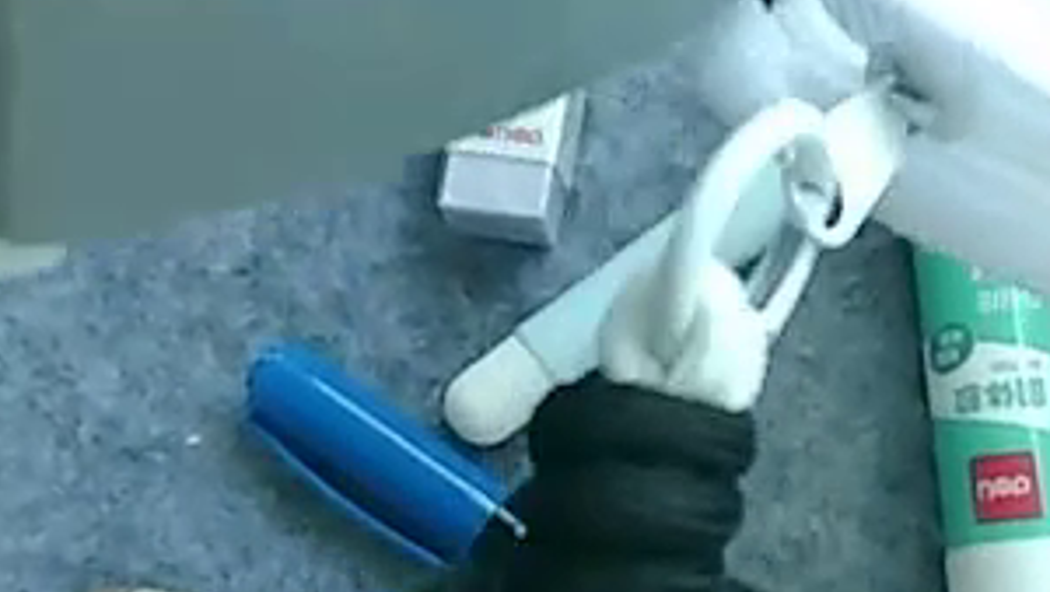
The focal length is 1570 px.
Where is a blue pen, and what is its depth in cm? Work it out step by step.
Pixel: (397, 478)
Endpoints: (343, 505), (406, 417)
Size in the image = sqrt((406 - 343)**2 + (505 - 417)**2) = 108 px
Physical size ~ 1.5 cm
Depth = focal length * physical size / size in the image = 1570 * 1.5 / 108 = 21.8 cm
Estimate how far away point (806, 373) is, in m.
0.225
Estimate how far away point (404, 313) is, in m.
0.228
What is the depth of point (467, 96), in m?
0.107
